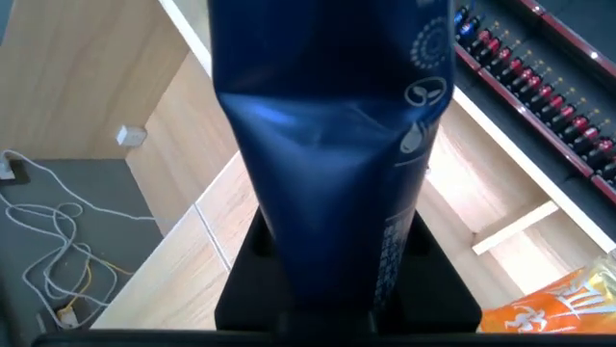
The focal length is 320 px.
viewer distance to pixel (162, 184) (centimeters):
126.5
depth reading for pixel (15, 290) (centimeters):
89.5
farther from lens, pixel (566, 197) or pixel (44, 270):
pixel (44, 270)
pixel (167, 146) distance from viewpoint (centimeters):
123.3
